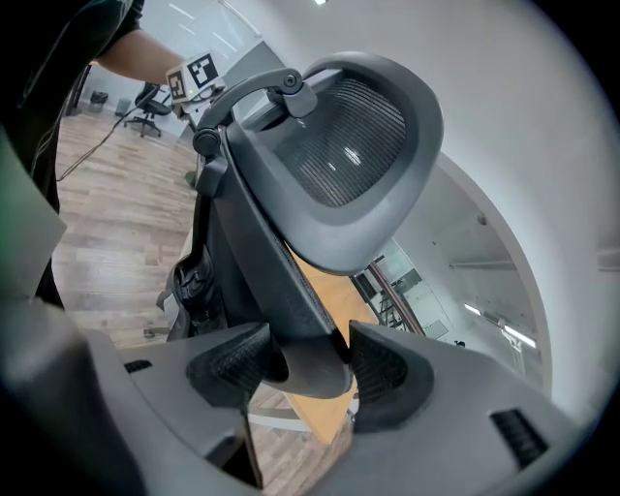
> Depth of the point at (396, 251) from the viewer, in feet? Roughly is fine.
about 20 feet
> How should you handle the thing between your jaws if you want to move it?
Grip the solid frame firmly and pull slowly and steadily, keeping clear of the mesh.
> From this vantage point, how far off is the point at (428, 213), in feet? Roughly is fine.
about 12 feet
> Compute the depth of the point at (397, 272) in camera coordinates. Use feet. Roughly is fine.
about 19 feet
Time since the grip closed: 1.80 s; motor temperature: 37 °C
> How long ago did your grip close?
1.80 s ago
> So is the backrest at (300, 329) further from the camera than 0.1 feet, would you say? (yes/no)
yes
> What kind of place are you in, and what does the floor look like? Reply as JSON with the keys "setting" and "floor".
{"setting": "office-like room", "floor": "wood-look planks"}
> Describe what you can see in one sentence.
A dark grey chair with a mesh headrest is right in front of my gripper's jaws, with a person's arm at the upper left and a bright room behind.
